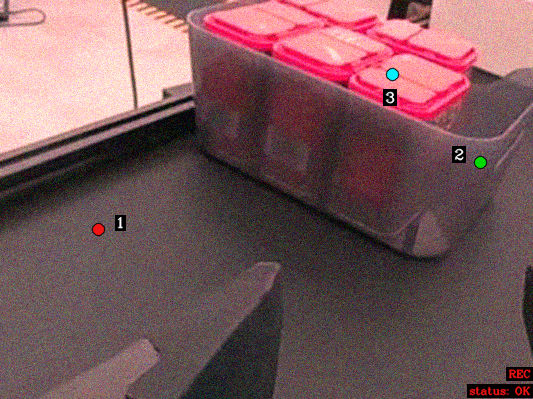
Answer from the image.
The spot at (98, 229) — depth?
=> 31.4 cm
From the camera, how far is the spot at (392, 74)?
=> 30.2 cm
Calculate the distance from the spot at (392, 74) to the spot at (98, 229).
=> 17.0 cm
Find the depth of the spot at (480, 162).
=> 27.5 cm
